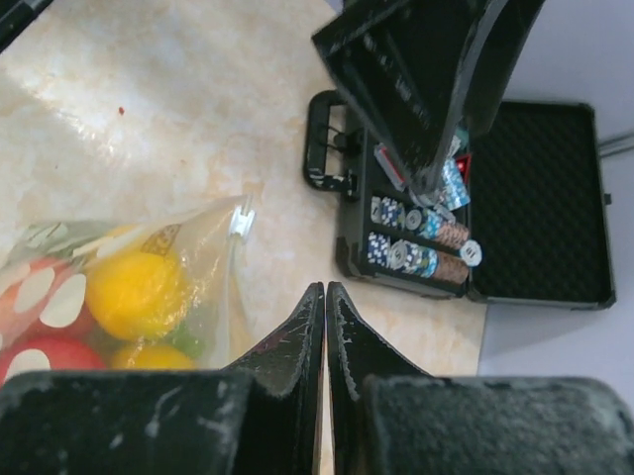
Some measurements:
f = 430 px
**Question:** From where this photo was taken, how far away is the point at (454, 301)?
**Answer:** Approx. 665 millimeters.

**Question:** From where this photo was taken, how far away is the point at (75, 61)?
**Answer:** Approx. 394 millimeters.

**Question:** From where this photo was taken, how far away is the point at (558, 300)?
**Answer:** Approx. 592 millimeters.

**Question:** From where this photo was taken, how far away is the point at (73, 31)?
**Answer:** Approx. 397 millimeters.

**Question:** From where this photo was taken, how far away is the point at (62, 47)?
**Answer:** Approx. 390 millimeters.

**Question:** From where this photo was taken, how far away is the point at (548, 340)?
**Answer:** Approx. 639 millimeters.

